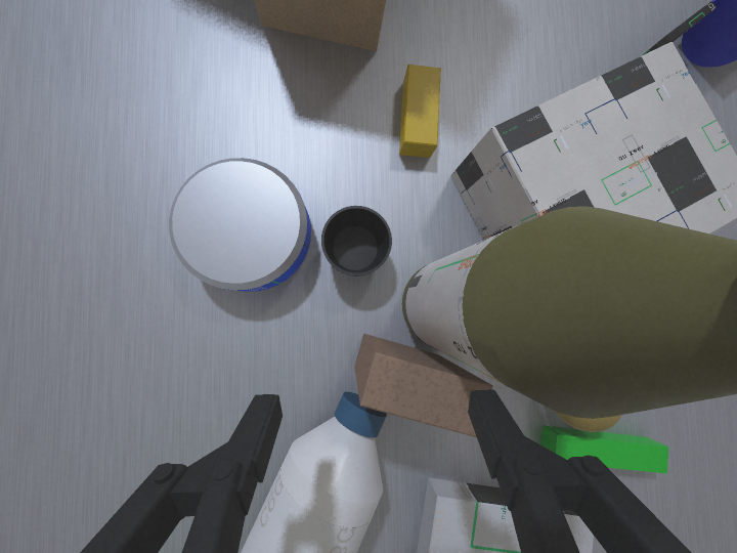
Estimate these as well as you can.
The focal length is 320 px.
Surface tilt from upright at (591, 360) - 26 degrees
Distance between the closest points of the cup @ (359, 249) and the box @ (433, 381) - 4.0 cm
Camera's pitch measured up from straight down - 6 degrees
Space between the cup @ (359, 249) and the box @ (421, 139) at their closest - 5.9 cm
